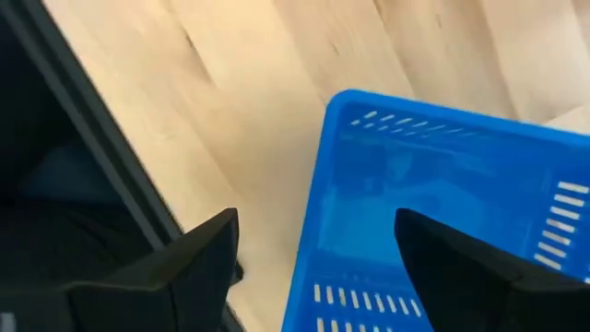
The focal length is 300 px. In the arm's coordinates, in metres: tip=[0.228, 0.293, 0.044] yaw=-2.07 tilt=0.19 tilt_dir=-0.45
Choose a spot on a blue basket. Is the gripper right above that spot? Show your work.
Blue basket: at (490, 173)
Spot straight below the gripper: (321, 218)
Offset right in the image: about 0.100 m
Offset up in the image: about 0.005 m
Image right, in the arm's axes = (cos(yaw), sin(yaw)) = (cos(-2.07), sin(-2.07)) = (-0.479, -0.878)
Image up, in the arm's axes = (-sin(yaw), cos(yaw)) = (0.878, -0.479)
Move = offset right * image right + offset up * image up = 0.100 * (-0.479, -0.878) + 0.005 * (0.878, -0.479) = (-0.044, -0.090) m
Goal = tip + move = (0.228, 0.293) + (-0.044, -0.090) = (0.184, 0.203) m
Length of the move = sqrt((-0.044)^2 + (-0.090)^2) = 0.100 m
Lined up (within 0.02 m)? 0.100 >= 0.02, so no
